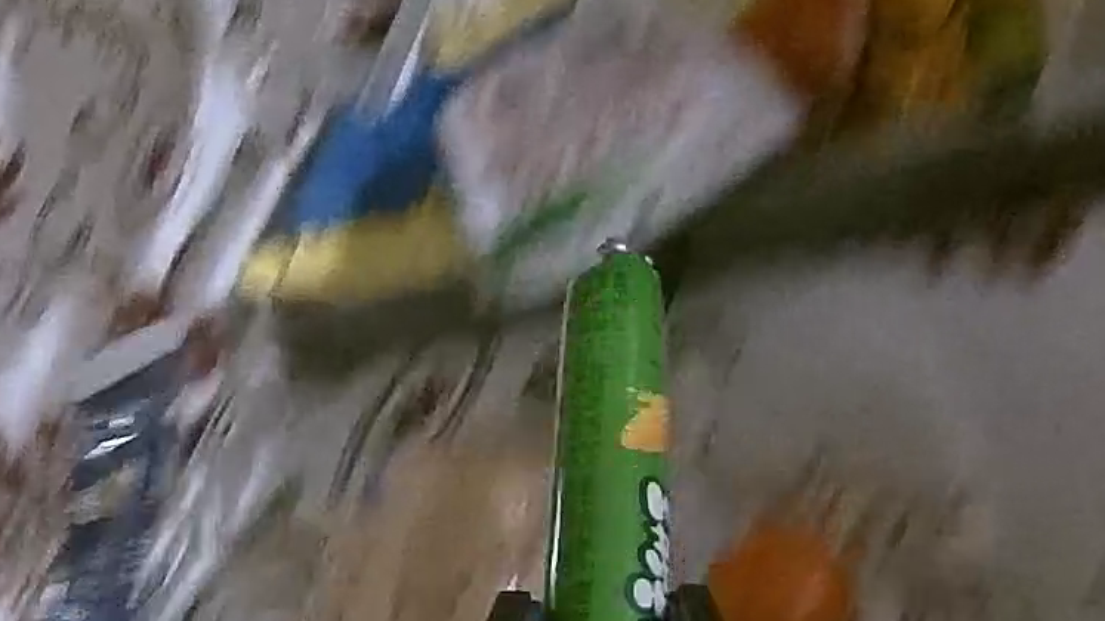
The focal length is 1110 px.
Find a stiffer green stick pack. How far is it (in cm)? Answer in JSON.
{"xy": [614, 515], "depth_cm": 13.9}
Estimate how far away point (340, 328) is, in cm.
39.1
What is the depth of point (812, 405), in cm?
27.2
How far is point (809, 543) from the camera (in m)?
0.238
